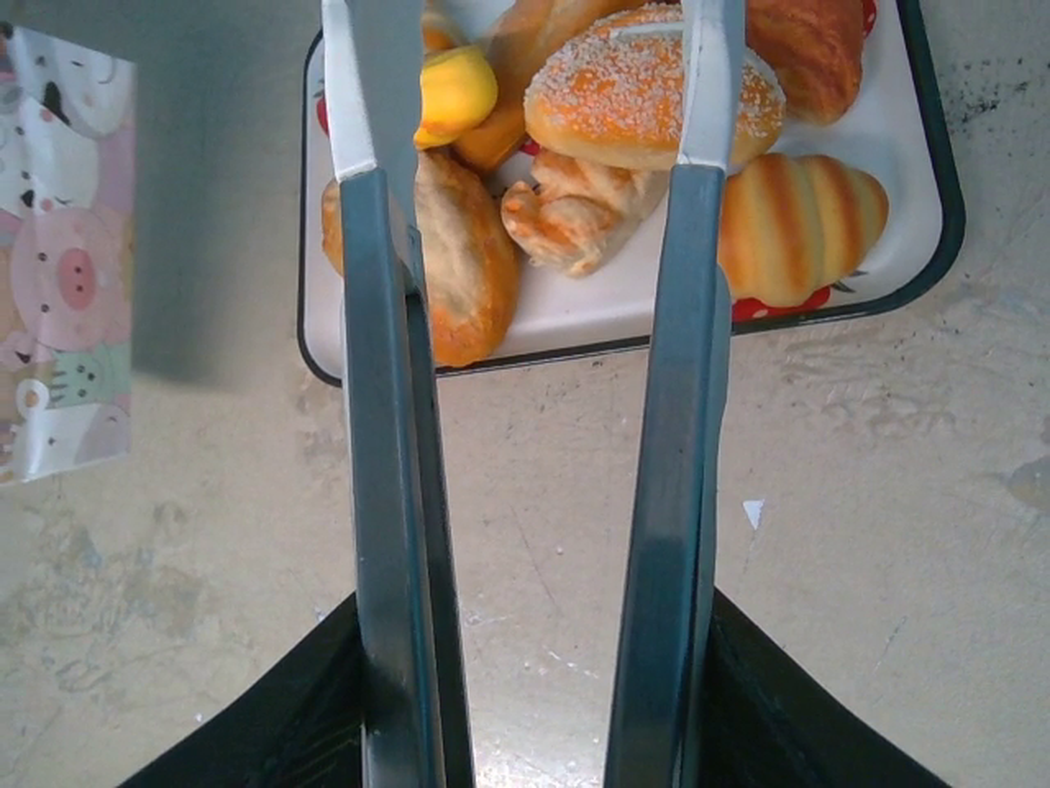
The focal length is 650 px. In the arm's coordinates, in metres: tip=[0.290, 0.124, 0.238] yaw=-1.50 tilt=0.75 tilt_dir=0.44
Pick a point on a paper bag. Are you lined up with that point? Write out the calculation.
Paper bag: at (66, 263)
Going straight down, the gripper lands at: (694, 551)
Error right in the picture ≈ -0.281 m
Error up in the picture ≈ 0.140 m
Picture right, in the arm's axes = (cos(yaw), sin(yaw)) = (cos(-1.50), sin(-1.50)) = (0.071, -0.997)
Picture up, in the arm's axes = (-sin(yaw), cos(yaw)) = (0.997, 0.071)
Move = error right × picture right + error up × picture up = -0.281 × (0.071, -0.997) + 0.140 × (0.997, 0.071) = (0.120, 0.290) m
Goal = tip + move = (0.290, 0.124) + (0.120, 0.290) = (0.410, 0.414) m
Distance to move = √(0.120² + 0.290²) = 0.314 m
Lined up (within 0.02 m)? 0.314 ≥ 0.02, so no
